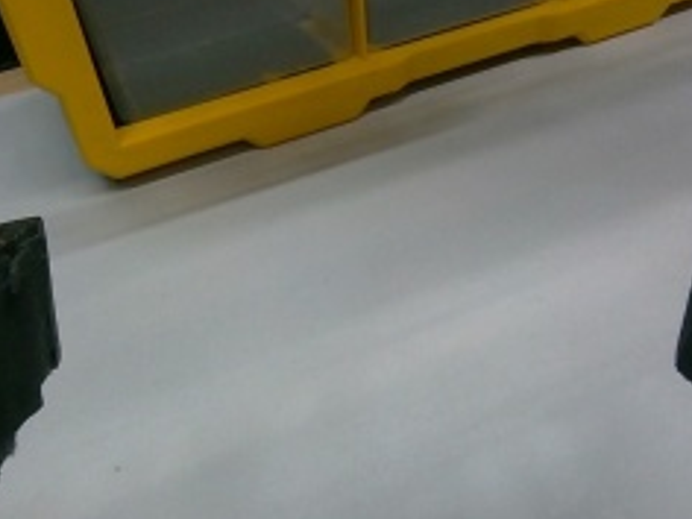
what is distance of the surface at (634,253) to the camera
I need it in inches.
Looks like 8.8 in.

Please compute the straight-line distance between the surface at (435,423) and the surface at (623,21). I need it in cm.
Approximately 27.4 cm.

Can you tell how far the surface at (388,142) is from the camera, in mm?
The surface at (388,142) sits about 290 mm away.

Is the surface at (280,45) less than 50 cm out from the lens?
yes

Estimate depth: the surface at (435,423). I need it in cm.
About 18.0 cm.

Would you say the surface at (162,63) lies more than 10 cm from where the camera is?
yes

